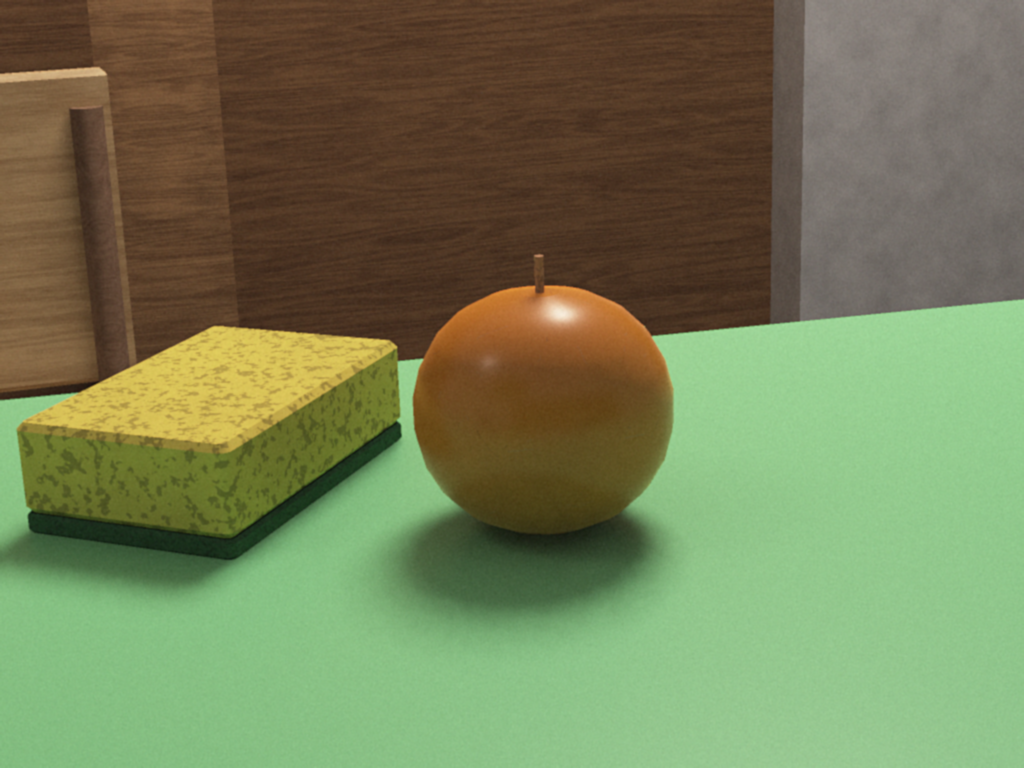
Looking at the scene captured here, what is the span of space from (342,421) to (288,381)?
21mm

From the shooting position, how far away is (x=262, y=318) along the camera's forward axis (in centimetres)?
268.6

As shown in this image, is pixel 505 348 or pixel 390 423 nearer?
pixel 505 348

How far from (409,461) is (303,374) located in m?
0.046

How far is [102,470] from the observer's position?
1.575 ft

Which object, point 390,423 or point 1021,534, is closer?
point 1021,534

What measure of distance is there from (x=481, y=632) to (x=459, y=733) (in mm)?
50

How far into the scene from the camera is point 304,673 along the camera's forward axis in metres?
0.408

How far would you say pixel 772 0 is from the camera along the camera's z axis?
2.790 meters

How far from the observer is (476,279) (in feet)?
9.096

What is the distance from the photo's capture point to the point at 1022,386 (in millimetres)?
594

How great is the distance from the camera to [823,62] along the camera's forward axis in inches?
106.42

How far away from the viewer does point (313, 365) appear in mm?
532

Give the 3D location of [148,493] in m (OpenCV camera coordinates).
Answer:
(-0.099, 0.030, 0.476)

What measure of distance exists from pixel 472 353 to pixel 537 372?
19mm

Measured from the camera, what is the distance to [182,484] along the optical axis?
0.471m

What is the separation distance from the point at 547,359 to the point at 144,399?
0.420 feet

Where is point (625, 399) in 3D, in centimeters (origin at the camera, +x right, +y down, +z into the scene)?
(3.0, 0.4, 45.4)

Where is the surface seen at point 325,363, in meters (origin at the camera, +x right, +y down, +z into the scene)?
(-0.057, -0.006, 0.533)

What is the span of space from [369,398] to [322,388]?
0.029 metres

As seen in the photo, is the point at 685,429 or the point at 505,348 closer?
the point at 505,348
